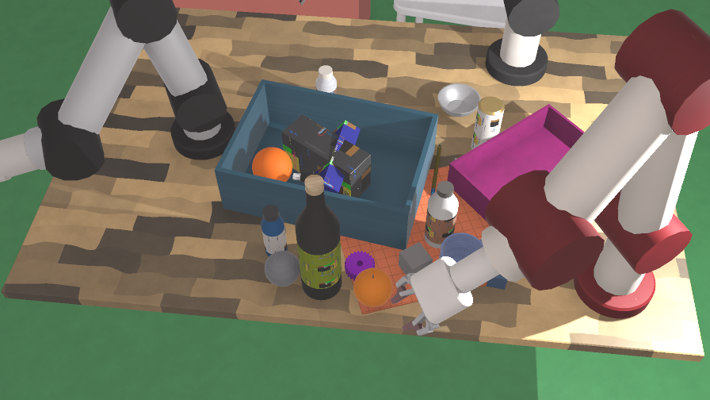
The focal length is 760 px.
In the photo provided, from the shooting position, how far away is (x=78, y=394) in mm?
2068

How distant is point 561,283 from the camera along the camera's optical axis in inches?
39.94

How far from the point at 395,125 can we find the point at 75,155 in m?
0.629

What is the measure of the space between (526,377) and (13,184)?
175.0 cm

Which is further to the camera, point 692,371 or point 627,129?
point 692,371

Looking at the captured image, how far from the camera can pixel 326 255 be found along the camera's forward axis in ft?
4.260

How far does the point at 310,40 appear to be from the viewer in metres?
1.863

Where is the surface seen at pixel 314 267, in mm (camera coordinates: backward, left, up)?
(-1326, 70, -118)

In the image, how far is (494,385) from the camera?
2077 mm

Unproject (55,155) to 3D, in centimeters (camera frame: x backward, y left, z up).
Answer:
(-136.0, 53.6, 8.0)

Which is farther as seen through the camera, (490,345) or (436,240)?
(490,345)

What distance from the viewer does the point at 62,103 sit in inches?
55.35

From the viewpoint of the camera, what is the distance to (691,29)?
3.059ft

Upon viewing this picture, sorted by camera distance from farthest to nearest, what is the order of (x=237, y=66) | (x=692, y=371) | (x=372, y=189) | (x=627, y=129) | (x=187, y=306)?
(x=692, y=371) → (x=237, y=66) → (x=372, y=189) → (x=187, y=306) → (x=627, y=129)

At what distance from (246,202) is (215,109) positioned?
203 mm

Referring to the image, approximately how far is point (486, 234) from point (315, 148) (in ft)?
1.858

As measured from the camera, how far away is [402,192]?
61.45 inches
